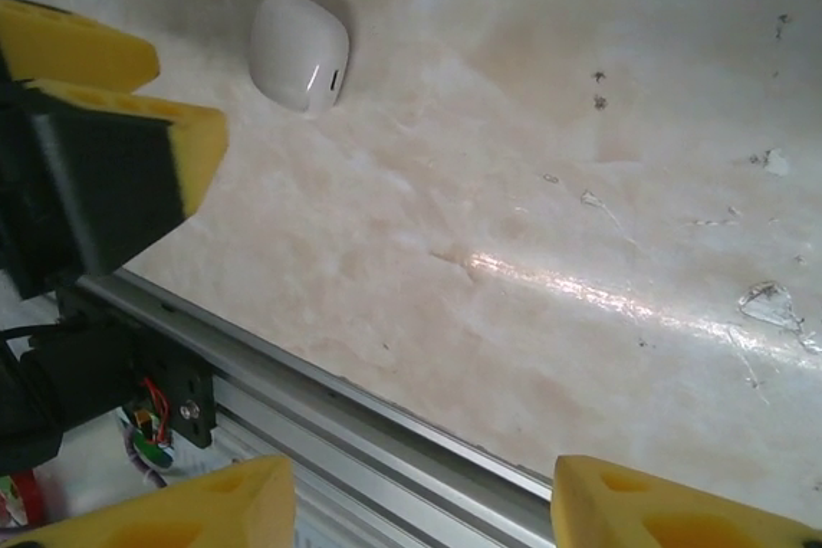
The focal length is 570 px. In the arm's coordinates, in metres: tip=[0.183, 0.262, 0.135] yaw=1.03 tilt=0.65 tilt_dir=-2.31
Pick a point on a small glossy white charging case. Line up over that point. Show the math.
Small glossy white charging case: pixel (299, 43)
Spot straight below the gripper: (647, 275)
Gap right in the image ≈ -0.136 m
Gap up in the image ≈ 0.076 m
Image right, in the arm's axes = (cos(yaw), sin(yaw)) = (cos(1.03), sin(1.03)) = (0.515, 0.857)
Image up, in the arm's axes = (-sin(yaw), cos(yaw)) = (-0.857, 0.515)
Move = gap right * image right + gap up * image up = -0.136 * (0.515, 0.857) + 0.076 * (-0.857, 0.515) = (-0.135, -0.077) m
Target = tip + move = (0.183, 0.262) + (-0.135, -0.077) = (0.048, 0.185) m
Distance to move = sqrt((-0.135)^2 + (-0.077)^2) = 0.155 m
Already lined up (within 0.02 m)? 0.155 >= 0.02, so no
